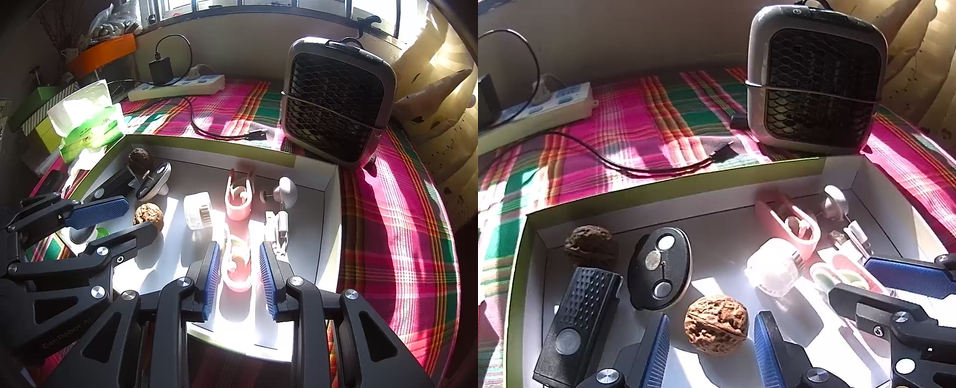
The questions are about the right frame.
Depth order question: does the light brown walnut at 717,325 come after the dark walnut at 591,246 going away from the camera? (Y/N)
N

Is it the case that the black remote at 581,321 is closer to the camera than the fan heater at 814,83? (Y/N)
Y

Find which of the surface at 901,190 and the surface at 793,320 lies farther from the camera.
The surface at 901,190

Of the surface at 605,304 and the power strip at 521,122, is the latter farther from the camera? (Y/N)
Y

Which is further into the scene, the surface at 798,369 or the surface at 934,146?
The surface at 934,146

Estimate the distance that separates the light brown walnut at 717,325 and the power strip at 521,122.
Approximately 33cm

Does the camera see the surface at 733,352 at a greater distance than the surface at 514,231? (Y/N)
N

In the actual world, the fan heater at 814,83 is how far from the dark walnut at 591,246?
Approximately 20cm

